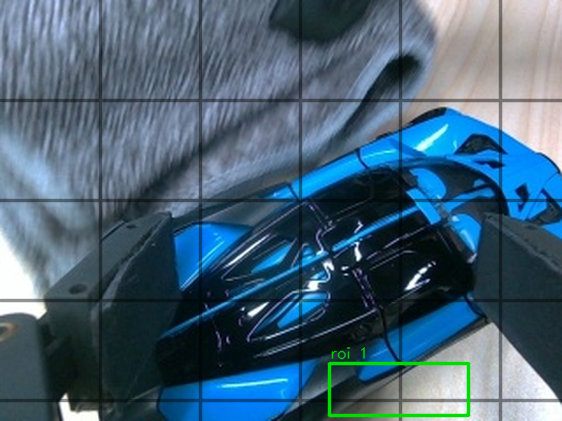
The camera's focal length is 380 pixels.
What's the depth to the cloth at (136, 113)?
Estimated at 4.3 inches.
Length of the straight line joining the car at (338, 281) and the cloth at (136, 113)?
~2.9 inches
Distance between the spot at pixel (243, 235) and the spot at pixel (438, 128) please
3.0 inches
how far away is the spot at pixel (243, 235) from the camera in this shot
About 4.2 inches.
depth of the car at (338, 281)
That's 3.9 inches.
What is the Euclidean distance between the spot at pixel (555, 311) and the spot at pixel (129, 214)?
It's about 4.2 inches.
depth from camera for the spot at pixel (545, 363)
Close to 2.7 inches.
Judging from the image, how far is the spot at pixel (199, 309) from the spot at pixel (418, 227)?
I get 2.5 inches.
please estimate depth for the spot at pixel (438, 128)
5.1 inches, roughly.
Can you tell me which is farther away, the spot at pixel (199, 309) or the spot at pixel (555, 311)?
The spot at pixel (199, 309) lies farther out.
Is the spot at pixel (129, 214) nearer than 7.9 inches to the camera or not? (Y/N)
Y.
